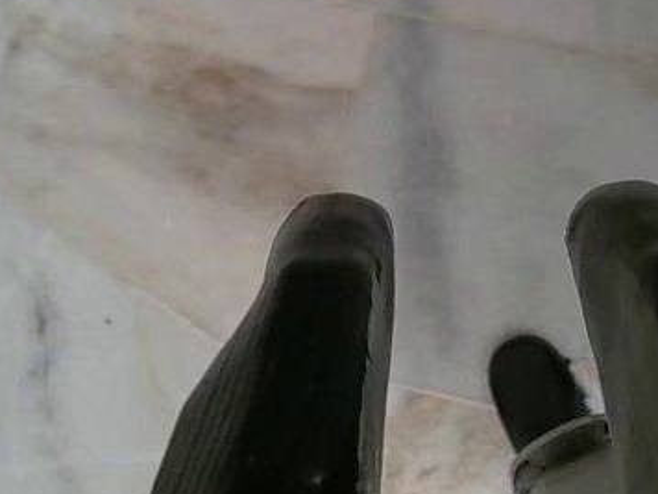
Query: Is the spot at pixel (533, 409) less than 0.92 m from the camera?
Result: Yes
Query: For this image, determine the depth of the spot at pixel (189, 407). Reply in plain English.
Result: Maybe 0.076 m.
Query: What's the depth to the spot at pixel (538, 95)? Reply in plain English.
Result: Depth: 0.604 m.
